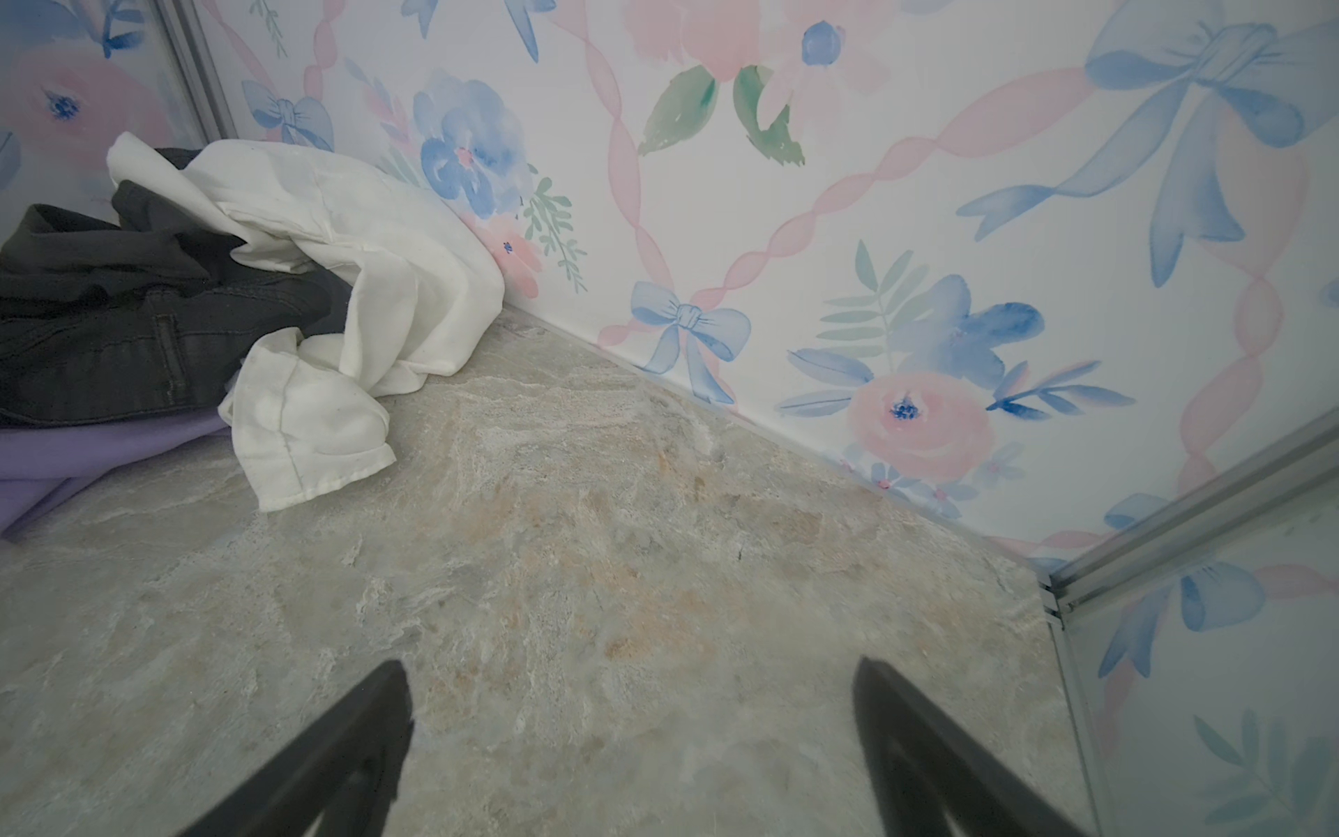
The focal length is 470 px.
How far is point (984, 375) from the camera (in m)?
0.450
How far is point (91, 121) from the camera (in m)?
0.544
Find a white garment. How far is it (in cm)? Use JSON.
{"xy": [309, 204], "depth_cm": 45.3}
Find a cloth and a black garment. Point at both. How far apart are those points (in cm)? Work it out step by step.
Cloth: pixel (100, 448), depth ≈ 33.9 cm
Black garment: pixel (137, 315), depth ≈ 35.2 cm
Difference across the image ≈ 9.4 cm
Depth difference = 35.2 - 33.9 = 1.3 cm
Distance = √(difference across the image² + depth difference²) = √(9.4² + 1.3²) = 9.5 cm
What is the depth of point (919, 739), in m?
0.073
